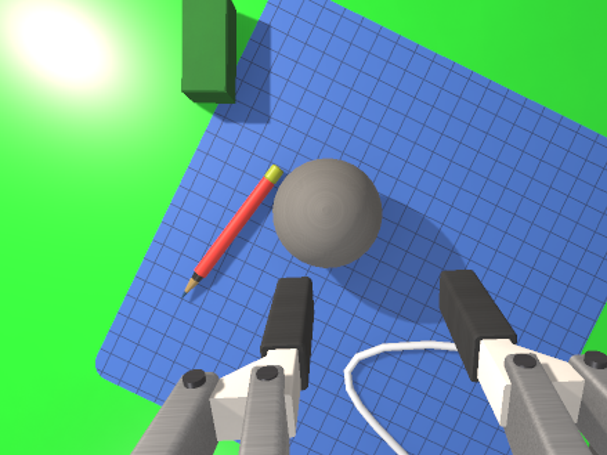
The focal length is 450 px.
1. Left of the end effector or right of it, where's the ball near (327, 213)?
From what I can see, left.
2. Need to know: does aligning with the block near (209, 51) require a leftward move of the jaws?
Yes.
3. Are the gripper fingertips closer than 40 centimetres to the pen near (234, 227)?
Yes.
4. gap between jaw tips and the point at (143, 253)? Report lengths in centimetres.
I estimate 22.6 centimetres.
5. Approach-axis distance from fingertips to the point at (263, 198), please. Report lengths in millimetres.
170 millimetres in the pointing direction.
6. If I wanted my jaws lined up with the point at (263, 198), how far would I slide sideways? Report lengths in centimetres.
6.1 centimetres left to line up with the point at (263, 198).
